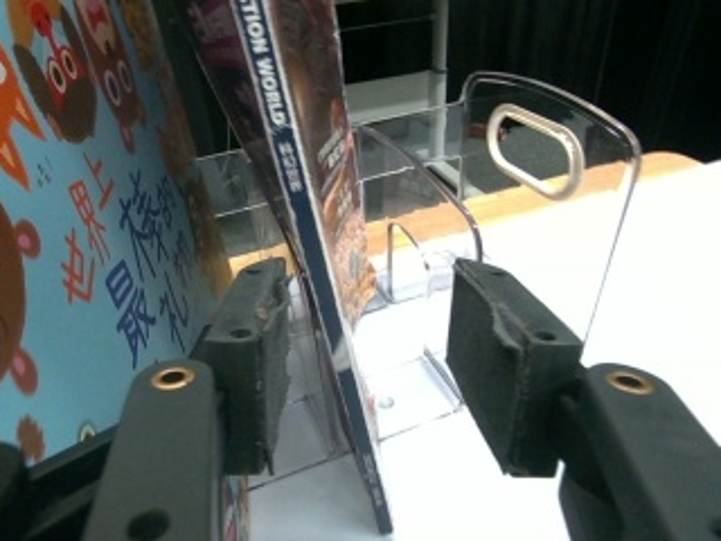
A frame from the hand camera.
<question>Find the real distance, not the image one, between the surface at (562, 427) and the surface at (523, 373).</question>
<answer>1 centimetre</answer>
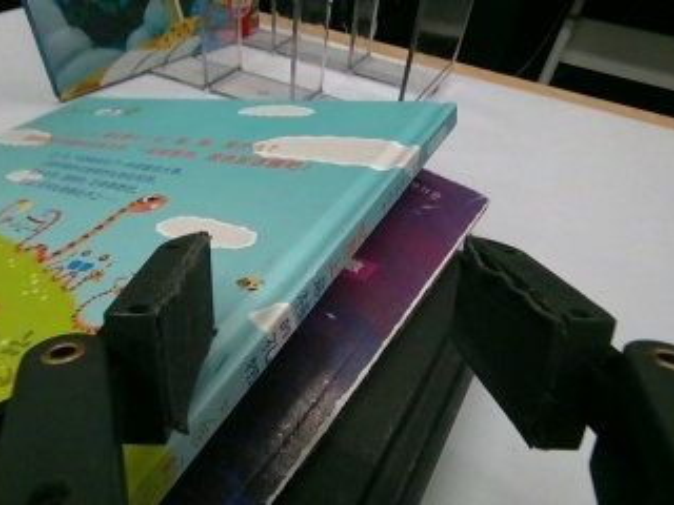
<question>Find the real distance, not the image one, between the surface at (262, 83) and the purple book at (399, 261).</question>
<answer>26 centimetres</answer>
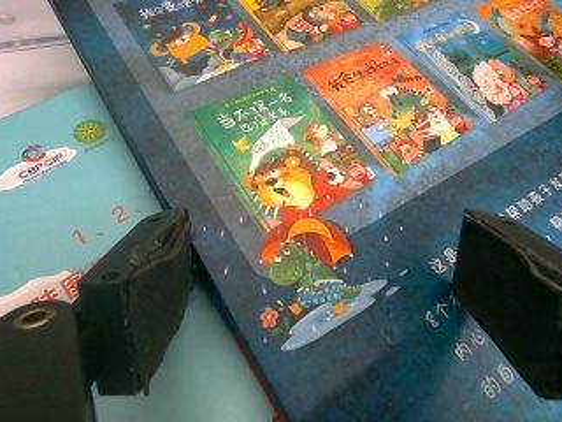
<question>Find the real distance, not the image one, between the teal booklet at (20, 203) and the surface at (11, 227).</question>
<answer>1 centimetre</answer>
